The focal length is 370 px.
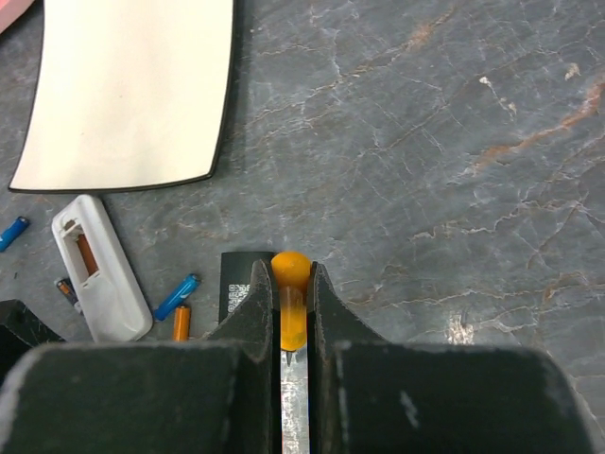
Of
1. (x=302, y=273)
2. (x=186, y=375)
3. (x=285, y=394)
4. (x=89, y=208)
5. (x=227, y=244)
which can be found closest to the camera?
(x=186, y=375)

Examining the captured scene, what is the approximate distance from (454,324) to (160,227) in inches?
8.93

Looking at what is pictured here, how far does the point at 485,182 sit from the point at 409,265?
69 millimetres

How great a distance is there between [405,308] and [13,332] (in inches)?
9.04

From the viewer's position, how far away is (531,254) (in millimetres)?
212

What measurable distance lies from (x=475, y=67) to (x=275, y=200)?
0.160 m

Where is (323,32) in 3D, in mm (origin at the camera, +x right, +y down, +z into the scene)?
(17, -149, 280)

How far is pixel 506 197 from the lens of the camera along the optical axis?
0.222m

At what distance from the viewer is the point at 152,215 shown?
30.2cm

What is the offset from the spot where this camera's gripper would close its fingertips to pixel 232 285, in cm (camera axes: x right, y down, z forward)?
(-4.5, 2.1, 10.4)

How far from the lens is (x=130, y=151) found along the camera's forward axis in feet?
1.003

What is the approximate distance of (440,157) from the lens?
238 mm

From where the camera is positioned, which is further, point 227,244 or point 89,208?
point 89,208

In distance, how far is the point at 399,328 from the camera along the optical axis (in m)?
0.228

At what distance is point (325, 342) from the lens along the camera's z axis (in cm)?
7.9

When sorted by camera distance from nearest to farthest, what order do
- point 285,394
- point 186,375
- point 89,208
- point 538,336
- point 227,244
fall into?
point 186,375 → point 538,336 → point 285,394 → point 227,244 → point 89,208

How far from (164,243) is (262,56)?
0.554 feet

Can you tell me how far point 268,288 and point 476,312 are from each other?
151mm

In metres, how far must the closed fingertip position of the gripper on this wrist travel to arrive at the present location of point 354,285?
0.101

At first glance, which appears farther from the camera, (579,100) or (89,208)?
(89,208)

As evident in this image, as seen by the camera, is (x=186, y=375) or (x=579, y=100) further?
(x=579, y=100)

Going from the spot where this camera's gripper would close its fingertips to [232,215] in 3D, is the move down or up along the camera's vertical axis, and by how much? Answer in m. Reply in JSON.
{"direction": "up", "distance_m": 0.028}

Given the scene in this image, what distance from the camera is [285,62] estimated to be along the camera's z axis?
0.286 metres

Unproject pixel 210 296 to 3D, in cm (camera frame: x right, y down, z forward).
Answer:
(-6.7, 5.1, 27.3)

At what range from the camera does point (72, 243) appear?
30.5 centimetres

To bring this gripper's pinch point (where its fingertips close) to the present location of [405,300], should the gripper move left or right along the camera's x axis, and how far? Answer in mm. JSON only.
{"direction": "right", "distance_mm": 67}

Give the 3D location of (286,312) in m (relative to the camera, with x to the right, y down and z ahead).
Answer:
(-0.005, 0.031, 0.137)
